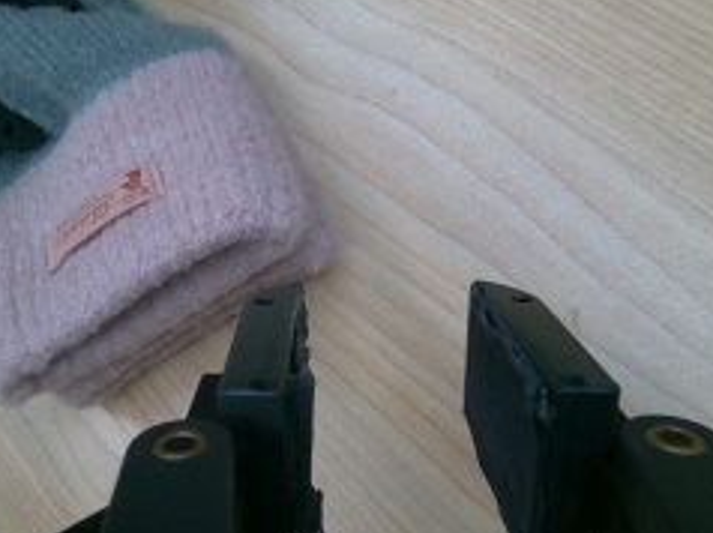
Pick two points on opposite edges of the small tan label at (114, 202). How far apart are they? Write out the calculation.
Real span ≈ 3.2 cm
Opposite edges: (48, 249), (158, 172)
Span in the image = sqrt((158 - 48)^2 + (249 - 172)^2) = 134 px
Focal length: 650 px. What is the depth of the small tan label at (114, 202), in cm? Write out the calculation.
Depth = focal length * real span / span in the image = 650 * 3.2 / 134 = 15.5 cm
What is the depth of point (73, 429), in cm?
16.4
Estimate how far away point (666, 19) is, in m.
0.171
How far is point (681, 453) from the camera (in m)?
0.067
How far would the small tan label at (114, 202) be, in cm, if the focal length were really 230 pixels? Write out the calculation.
Depth = focal length * real span / span in the image = 230 * 3.2 / 134 = 5.5 cm
